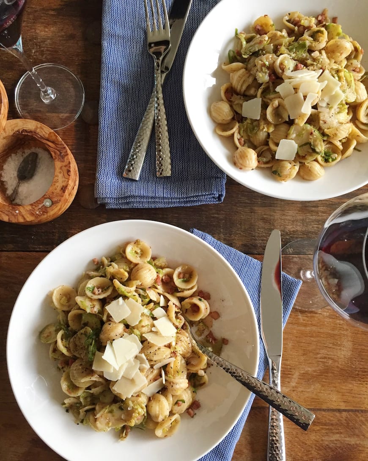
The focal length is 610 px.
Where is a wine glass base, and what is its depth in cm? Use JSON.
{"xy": [303, 273], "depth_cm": 61.1}
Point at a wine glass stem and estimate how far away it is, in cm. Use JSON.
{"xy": [38, 81], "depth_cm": 59.2}
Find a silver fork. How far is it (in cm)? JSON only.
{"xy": [257, 386], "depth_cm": 52.2}
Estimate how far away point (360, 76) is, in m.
0.584
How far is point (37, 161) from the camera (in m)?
0.590
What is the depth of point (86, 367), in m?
0.537
